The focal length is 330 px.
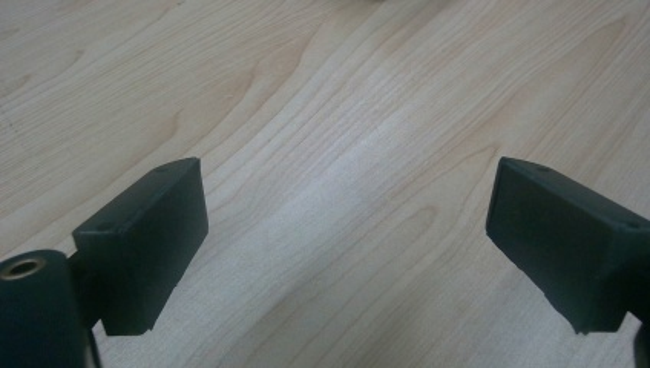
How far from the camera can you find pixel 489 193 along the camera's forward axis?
0.147 meters

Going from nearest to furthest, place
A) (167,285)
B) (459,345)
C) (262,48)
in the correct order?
(167,285) < (459,345) < (262,48)

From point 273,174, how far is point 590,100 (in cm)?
17.0

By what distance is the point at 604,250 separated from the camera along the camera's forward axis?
2.44 inches

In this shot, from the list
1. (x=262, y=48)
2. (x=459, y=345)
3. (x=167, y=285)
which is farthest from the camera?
(x=262, y=48)

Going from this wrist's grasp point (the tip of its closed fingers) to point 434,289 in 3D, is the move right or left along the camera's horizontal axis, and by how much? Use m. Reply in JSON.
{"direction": "right", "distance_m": 0.037}

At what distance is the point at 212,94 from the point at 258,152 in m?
0.052

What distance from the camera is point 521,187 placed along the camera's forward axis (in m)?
0.084

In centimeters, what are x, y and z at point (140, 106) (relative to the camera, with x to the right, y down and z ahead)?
(-10.4, -4.4, 18.5)

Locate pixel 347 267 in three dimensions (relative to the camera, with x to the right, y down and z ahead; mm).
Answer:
(9, 33, 132)

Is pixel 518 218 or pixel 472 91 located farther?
pixel 472 91

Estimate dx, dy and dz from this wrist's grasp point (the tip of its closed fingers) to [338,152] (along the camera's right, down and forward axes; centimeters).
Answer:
(0.2, -1.1, 5.5)

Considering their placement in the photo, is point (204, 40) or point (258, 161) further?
point (204, 40)

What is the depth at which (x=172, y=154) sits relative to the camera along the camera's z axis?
6.56 inches

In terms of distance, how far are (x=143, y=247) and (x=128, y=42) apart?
0.206 metres

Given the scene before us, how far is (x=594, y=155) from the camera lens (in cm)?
15.5

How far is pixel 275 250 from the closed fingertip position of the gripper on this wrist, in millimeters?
50

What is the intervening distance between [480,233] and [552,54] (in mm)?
133

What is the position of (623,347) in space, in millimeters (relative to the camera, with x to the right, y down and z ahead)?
(102, 56, 113)

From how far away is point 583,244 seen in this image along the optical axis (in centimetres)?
6.6

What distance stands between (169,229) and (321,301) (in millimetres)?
67

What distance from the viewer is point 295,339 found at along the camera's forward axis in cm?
11.9

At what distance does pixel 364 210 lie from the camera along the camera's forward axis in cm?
14.5

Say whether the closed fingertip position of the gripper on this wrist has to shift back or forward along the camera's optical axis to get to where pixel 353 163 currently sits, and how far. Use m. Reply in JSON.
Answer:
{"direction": "forward", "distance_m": 0.051}

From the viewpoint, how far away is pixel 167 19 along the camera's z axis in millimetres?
230

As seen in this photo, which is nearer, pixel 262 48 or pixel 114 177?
pixel 114 177

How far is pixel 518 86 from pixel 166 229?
18.9cm
